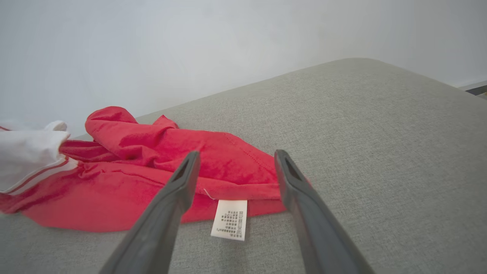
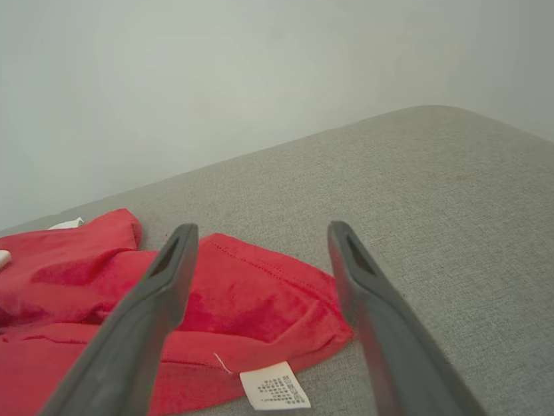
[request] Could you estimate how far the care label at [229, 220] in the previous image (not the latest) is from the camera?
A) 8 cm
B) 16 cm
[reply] B)
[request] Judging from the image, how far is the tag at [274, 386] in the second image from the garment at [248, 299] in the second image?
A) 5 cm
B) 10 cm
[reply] A)
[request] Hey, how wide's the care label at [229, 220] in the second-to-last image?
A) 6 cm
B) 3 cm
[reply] B)
